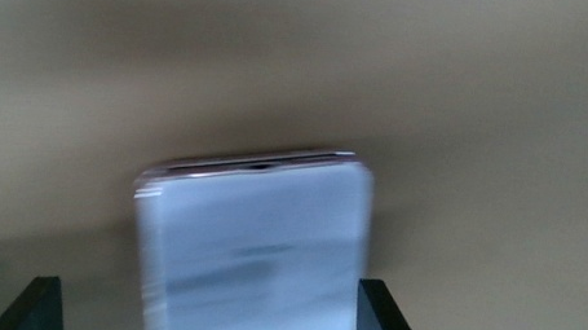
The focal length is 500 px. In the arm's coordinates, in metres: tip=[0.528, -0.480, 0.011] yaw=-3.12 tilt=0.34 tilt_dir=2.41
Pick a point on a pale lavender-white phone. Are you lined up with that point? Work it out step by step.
Pale lavender-white phone: pixel (257, 282)
Spot straight below the gripper: (210, 289)
Error right in the image ≈ 0.015 m
Error up in the image ≈ 0.003 m
Image right, in the arm's axes = (cos(yaw), sin(yaw)) = (cos(-3.12), sin(-3.12)) = (-1.000, -0.022)
Image up, in the arm's axes = (-sin(yaw), cos(yaw)) = (0.022, -1.000)
Move = error right × image right + error up × image up = 0.015 × (-1.000, -0.022) + 0.003 × (0.022, -1.000) = (-0.015, -0.003) m
New position = tip + move = (0.528, -0.480) + (-0.015, -0.003) = (0.513, -0.483) m
Length of the move = √((-0.015)² + (-0.003)²) = 0.015 m
Lined up (within 0.02 m)? 0.015 < 0.02, so yes
